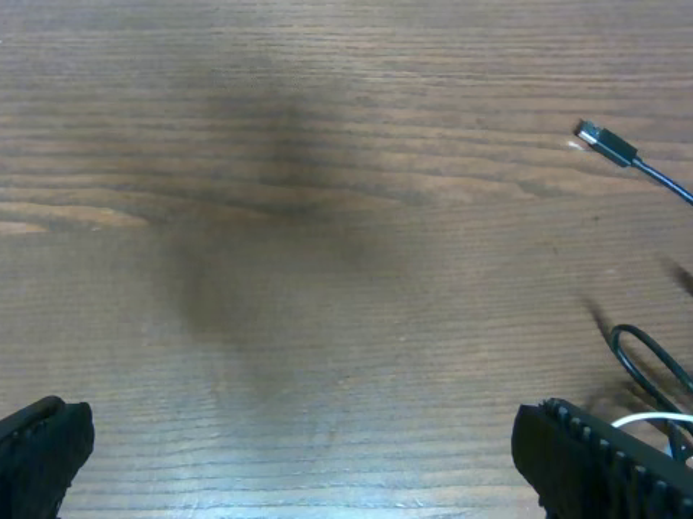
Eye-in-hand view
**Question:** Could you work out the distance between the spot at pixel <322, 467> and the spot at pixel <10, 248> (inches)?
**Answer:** approximately 8.8 inches

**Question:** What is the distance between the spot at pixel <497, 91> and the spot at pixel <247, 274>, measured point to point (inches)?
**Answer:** approximately 8.5 inches

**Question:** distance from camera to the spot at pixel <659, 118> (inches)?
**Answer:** approximately 13.8 inches

